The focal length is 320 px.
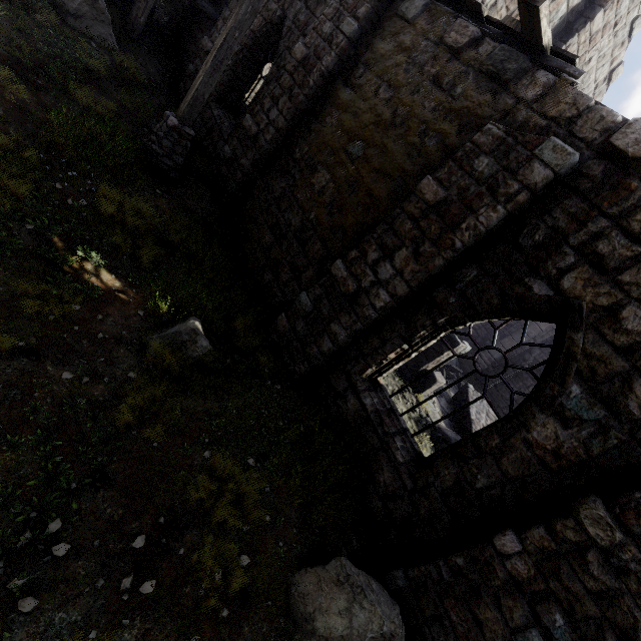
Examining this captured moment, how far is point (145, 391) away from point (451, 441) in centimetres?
817

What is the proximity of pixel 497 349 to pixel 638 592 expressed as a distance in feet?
9.23

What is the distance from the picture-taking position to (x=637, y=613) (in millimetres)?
3117

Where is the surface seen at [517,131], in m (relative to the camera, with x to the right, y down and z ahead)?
(2.72, -2.61, 4.43)

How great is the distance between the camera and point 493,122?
4648 mm

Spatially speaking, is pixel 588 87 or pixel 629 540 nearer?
pixel 629 540

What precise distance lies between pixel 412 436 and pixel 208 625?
3.58 metres

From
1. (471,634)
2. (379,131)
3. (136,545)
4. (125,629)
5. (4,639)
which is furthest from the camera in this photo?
(379,131)

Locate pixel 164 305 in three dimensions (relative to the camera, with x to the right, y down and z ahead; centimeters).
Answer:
(-264, -25, 543)

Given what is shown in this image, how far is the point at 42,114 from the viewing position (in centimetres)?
620

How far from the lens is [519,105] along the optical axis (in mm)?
4754

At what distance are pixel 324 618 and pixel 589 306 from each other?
4779mm

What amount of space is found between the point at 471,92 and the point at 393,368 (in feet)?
15.5

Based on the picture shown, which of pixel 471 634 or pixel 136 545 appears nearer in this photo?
pixel 136 545

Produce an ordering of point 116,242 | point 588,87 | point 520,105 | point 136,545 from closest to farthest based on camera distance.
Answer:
point 136,545 < point 520,105 < point 116,242 < point 588,87

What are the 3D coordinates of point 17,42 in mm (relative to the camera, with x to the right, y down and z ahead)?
(-5886, -5400, 6227)

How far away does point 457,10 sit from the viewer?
5926mm

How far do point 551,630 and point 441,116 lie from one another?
7140 millimetres

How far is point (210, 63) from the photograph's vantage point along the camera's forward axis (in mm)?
6562

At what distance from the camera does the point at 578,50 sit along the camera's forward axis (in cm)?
909

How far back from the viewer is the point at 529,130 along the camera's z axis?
4625 millimetres

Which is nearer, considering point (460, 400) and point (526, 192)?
point (526, 192)

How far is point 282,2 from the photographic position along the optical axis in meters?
8.62
